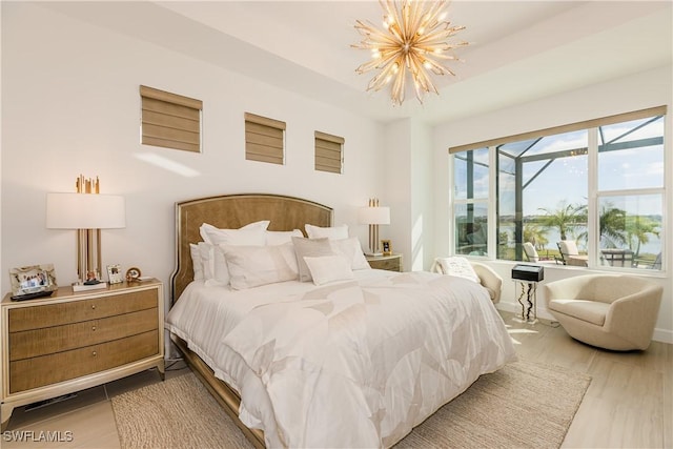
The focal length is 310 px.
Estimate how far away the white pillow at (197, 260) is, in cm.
285.5
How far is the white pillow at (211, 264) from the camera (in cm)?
269.8
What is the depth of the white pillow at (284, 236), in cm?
317.6
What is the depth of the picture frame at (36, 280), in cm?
201.2
